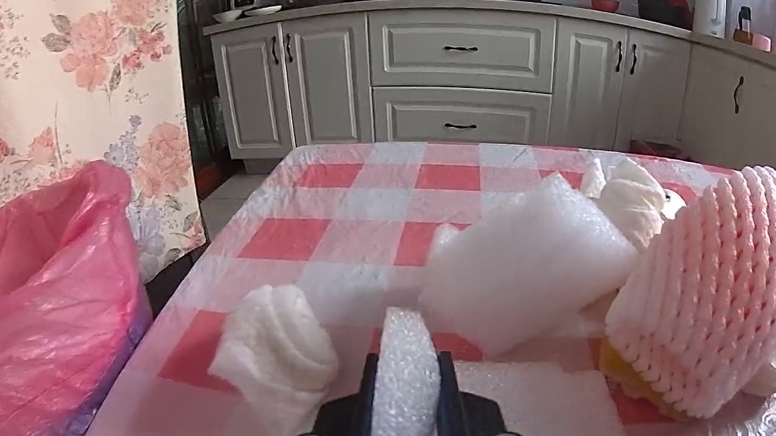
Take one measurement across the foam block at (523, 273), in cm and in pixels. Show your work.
Real size ~ 5.8 cm
Edges: (486, 215), (557, 326)
Apparent size = sqrt((557 - 486)**2 + (326 - 215)**2) = 132 px
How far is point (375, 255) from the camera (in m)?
0.276
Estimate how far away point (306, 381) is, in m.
0.163
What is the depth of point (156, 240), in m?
0.559
